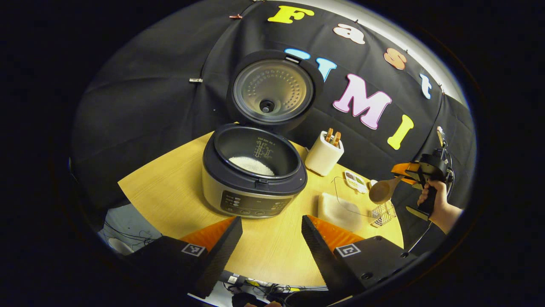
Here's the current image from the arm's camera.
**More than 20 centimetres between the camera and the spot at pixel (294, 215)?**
yes

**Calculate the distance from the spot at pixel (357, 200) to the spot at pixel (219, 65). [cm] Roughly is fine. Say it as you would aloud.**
one hundred twenty centimetres

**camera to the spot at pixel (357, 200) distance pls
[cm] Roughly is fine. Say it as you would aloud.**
fifty-one centimetres

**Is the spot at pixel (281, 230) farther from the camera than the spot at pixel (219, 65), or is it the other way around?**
the spot at pixel (219, 65)

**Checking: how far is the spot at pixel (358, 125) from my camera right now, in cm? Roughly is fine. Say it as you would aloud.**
seventy-one centimetres

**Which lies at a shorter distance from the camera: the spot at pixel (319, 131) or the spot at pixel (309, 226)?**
the spot at pixel (309, 226)

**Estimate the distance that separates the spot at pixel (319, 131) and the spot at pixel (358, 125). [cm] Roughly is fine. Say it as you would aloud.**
twenty-six centimetres

